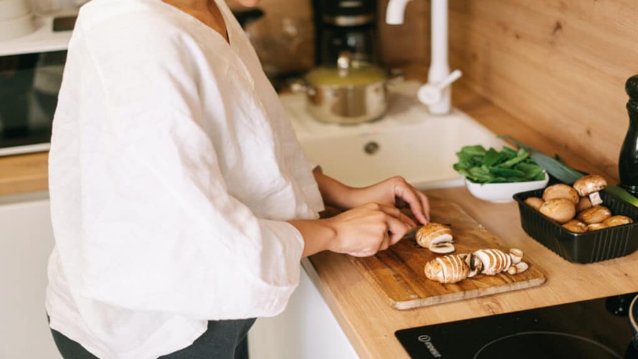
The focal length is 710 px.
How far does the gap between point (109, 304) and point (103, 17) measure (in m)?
0.36

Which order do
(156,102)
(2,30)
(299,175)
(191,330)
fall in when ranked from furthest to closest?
1. (2,30)
2. (299,175)
3. (191,330)
4. (156,102)

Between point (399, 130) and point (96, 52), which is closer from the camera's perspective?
point (96, 52)

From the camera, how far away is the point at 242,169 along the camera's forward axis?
2.97 feet

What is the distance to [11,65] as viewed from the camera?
56.9 inches

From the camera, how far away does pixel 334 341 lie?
103 centimetres

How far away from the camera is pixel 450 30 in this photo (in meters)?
2.01

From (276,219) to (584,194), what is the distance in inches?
19.9

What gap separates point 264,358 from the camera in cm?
135

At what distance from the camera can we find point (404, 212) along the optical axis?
1251mm

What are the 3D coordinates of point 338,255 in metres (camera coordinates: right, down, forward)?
(0.03, 0.12, 1.11)

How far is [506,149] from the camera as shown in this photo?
4.30 feet

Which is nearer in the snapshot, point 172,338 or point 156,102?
point 156,102

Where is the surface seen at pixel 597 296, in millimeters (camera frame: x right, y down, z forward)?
(386, 162, 984)

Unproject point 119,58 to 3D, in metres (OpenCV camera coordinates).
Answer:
(-0.22, -0.13, 0.78)

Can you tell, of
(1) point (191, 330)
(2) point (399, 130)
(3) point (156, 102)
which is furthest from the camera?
(2) point (399, 130)

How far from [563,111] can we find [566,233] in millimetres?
537

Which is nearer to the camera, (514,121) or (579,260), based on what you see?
(579,260)

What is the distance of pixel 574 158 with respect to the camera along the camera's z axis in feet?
4.76

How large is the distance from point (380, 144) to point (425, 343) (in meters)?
0.89

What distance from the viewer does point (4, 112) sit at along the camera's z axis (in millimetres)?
1485

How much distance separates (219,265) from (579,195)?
0.62 m

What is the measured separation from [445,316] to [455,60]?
119 cm
